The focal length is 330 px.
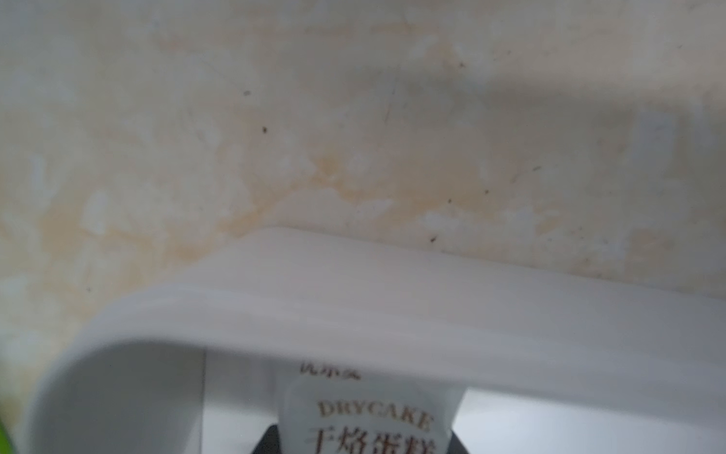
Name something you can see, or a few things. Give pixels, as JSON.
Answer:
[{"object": "white sealed cookie packet", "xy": [368, 449]}, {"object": "shallow white plastic storage box", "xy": [327, 303]}]

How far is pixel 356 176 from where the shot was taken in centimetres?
8.5

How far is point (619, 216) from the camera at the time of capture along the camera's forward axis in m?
0.088

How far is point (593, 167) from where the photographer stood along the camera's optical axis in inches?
3.37

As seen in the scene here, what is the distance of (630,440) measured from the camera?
0.322 feet

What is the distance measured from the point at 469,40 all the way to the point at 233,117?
6.0cm

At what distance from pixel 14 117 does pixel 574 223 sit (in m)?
0.148

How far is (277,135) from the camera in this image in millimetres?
83

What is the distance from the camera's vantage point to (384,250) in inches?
3.37

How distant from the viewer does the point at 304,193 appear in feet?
0.283

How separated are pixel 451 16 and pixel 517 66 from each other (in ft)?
0.063

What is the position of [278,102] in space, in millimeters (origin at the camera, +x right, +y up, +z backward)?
(-21, 29, -82)

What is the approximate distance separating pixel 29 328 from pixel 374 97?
11.9 cm

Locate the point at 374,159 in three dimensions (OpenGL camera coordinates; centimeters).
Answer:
(0.3, 1.6, -8.5)

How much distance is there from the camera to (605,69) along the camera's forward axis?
8.2 centimetres
